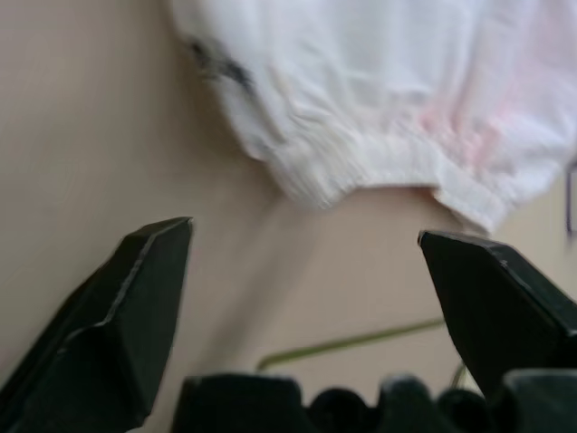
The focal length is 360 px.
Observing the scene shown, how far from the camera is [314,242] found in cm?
16.5

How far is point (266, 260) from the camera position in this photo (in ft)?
0.495

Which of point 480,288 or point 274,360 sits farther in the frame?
point 274,360

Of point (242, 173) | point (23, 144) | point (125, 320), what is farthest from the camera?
point (242, 173)

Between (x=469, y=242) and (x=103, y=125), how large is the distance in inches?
4.27

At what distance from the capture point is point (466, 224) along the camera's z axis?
9.82 inches

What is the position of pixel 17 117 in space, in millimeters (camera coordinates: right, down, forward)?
(-75, -28, 98)

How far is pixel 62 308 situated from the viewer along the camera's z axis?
59 mm

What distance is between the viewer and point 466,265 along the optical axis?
0.265 ft

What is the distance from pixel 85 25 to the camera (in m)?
0.105

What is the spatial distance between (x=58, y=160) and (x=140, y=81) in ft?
0.115

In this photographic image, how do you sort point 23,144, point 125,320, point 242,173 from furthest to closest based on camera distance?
point 242,173 → point 23,144 → point 125,320

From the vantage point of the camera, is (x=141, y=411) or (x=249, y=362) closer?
(x=141, y=411)

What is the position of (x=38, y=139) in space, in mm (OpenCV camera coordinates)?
(-72, -22, 102)

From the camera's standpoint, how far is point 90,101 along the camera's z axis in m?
0.108

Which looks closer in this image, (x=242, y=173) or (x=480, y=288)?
(x=480, y=288)

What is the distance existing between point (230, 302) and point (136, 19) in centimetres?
10.4

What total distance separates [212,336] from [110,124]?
0.085 meters

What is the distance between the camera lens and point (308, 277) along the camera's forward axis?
166 mm

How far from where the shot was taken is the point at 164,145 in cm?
12.1

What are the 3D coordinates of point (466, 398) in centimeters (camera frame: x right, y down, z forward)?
(2.8, 2.8, 5.5)

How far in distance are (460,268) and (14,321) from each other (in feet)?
0.405

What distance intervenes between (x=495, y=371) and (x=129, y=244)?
0.077m
